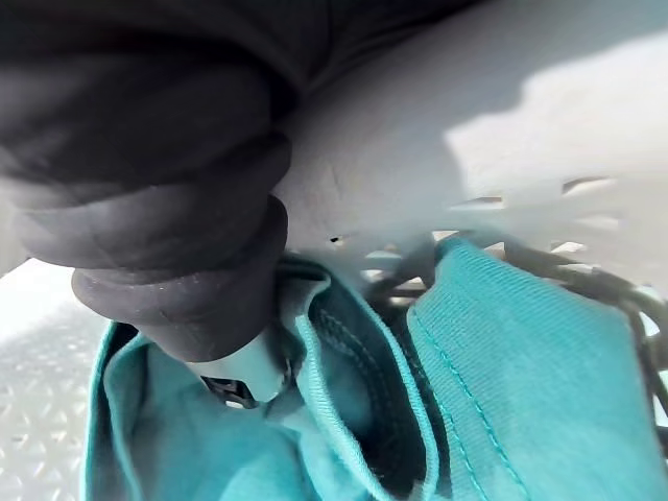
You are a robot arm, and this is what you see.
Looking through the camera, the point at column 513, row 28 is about 7.0 cm away.
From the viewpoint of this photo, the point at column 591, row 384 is 7.5 cm away.
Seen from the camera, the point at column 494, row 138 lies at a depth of 7.9 cm.
